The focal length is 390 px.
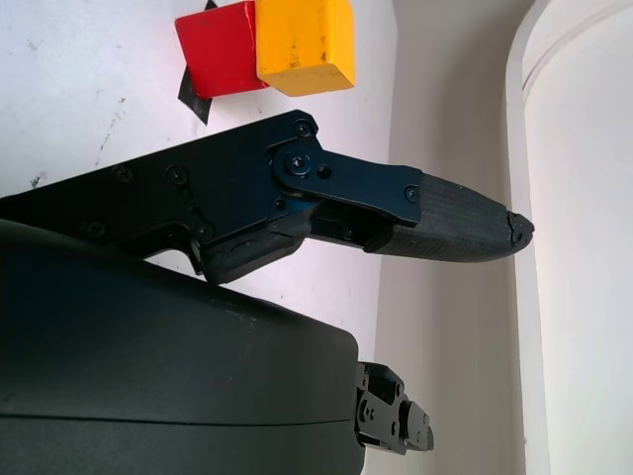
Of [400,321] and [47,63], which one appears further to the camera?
[400,321]

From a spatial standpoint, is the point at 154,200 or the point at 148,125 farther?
the point at 148,125

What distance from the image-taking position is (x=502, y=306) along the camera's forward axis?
0.546 metres

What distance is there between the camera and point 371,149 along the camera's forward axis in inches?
26.20

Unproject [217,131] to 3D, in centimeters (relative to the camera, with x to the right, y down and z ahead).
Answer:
(-7.4, -7.4, 26.6)

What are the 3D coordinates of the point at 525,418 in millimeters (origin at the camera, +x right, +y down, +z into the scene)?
(234, 209, 448)

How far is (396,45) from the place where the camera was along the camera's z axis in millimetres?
907

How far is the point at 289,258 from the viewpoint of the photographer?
0.365 meters

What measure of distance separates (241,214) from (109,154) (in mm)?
141

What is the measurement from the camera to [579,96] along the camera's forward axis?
669mm

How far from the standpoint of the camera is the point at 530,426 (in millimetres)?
446

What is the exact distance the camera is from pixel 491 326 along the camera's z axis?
54.3 cm

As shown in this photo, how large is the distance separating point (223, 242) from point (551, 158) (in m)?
0.708

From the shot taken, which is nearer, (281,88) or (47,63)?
(47,63)

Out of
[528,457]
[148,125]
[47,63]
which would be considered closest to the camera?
[47,63]

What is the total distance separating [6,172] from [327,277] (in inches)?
13.12

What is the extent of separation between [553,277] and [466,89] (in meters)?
0.409

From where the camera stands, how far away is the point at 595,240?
1.919 feet

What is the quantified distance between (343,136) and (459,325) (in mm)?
318

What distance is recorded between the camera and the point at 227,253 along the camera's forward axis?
8.2 centimetres

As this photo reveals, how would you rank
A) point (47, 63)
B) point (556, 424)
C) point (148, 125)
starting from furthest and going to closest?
point (556, 424) > point (148, 125) > point (47, 63)

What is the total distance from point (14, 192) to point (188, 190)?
117 mm

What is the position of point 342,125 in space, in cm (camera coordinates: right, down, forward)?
(2.4, -15.4, 52.8)
